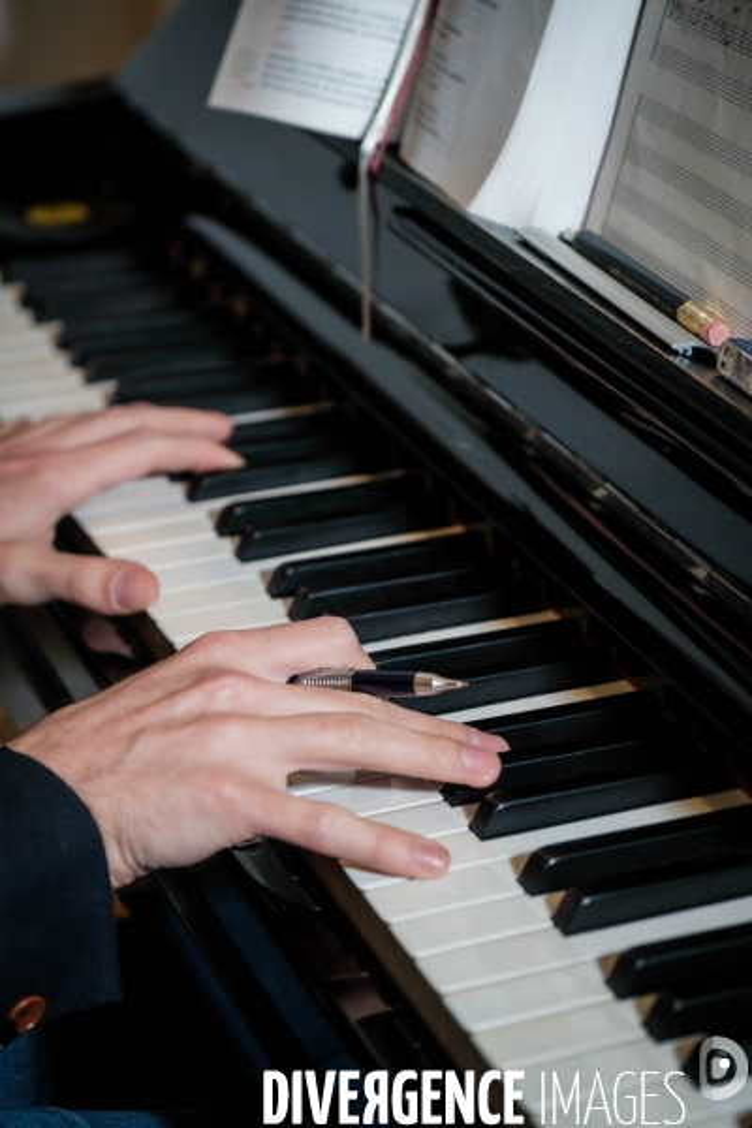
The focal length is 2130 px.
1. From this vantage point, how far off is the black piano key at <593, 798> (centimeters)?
About 70.8 cm.
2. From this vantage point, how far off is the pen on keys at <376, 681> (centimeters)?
About 74.0 cm.
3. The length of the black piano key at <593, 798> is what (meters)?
Best guess, 0.086 m.
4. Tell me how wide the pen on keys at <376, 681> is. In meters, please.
About 0.009 m.
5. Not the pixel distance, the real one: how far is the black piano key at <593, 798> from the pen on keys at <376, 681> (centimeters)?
Approximately 8.7 cm.
